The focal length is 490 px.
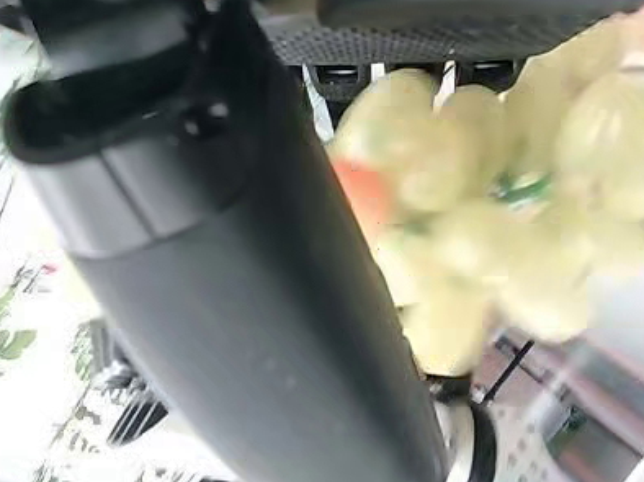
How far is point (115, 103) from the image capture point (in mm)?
57

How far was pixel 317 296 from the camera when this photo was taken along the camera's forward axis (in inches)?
2.99

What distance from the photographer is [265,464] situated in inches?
3.47

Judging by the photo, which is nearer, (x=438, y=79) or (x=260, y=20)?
(x=260, y=20)

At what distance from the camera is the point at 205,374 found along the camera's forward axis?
0.251 ft

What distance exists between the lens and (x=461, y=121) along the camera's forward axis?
0.123 m

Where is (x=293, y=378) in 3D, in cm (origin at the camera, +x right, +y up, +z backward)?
(-0.4, -2.1, -7.8)

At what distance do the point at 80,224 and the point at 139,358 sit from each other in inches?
1.03

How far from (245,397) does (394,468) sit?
0.131 feet

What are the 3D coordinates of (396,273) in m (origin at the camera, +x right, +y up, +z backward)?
(0.021, -0.009, -0.139)

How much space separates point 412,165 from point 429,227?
18mm

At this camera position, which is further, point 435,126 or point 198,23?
point 435,126

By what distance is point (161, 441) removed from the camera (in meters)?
0.182

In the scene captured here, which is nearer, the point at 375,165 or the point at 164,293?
the point at 164,293

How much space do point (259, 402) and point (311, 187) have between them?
35 mm

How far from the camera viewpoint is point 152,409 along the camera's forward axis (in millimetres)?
188

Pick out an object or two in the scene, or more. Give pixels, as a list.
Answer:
- grapes (517,198)

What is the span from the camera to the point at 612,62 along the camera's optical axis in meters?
0.129
